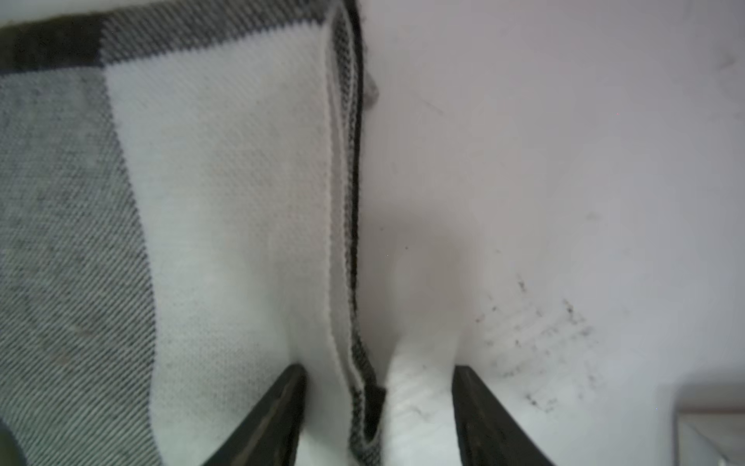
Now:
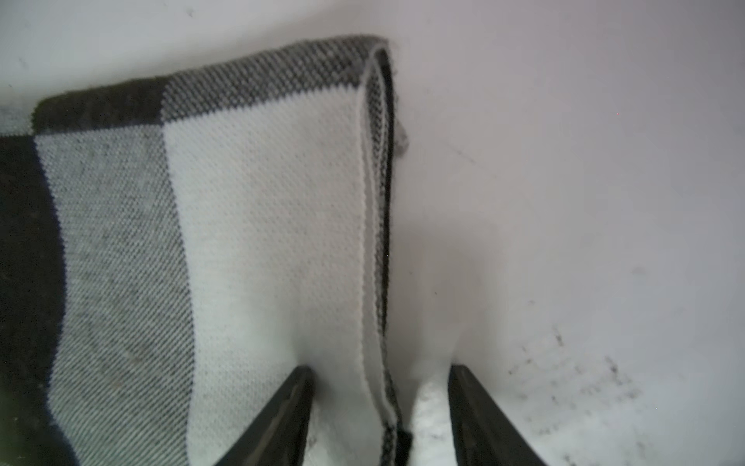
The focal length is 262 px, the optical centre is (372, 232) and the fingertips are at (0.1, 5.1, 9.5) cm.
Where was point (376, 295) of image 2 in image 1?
[345, 247]
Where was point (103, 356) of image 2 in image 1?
[44, 332]
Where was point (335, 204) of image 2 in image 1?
[300, 152]
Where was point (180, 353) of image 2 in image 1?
[139, 322]
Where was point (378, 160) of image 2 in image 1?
[347, 112]
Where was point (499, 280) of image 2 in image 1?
[467, 234]
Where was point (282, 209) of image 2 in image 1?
[244, 161]
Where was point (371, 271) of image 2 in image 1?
[339, 222]
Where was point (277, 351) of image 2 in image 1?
[249, 313]
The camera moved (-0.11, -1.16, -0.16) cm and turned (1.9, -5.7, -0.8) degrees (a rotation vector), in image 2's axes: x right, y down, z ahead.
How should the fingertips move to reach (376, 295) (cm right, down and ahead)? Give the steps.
Same point in image 1: (345, 247)
Lens distortion: small, but non-square pixels can throw off triangulation
Depth by eye: about 8.3 cm
Right of the camera = (x - centre x) * depth / focal length = (376 - 372) * 8.3 / 262 = 0.1 cm
Down from the camera = (y - centre y) * depth / focal length = (295 - 232) * 8.3 / 262 = 2.0 cm
Offset = (right, down, depth) - fingertips = (0.1, 2.0, 8.3) - (0.1, 5.1, 9.5) = (0.0, -3.1, -1.2) cm
Between the fingers? no
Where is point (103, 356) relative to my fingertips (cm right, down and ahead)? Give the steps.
Same point in image 1: (44, 332)
Lens distortion: small
Corrected for the turn = (44, 332) rotated by (-1.9, 5.7, 0.8) degrees = (99, 327)
Disparity in y = 327 - 356 = -29 px
Pixels from centre = 327 - 232 = 95 px
Depth = (focal length * move down - pixels from centre * move ahead) / disparity = (262 * (-1.16) - 95 * (-0.16)) / (-29) = (-303.92 - (-15.2)) / (-29) = -288.72 / (-29) = 10.0 cm
Right of the camera: about -10.3 cm
Down from the camera: about 4.4 cm
Offset = (right, down, depth) - fingertips = (-10.3, 4.4, 10.0) - (0.1, 5.1, 9.5) = (-10.4, -0.7, 0.5) cm
Between the fingers? no
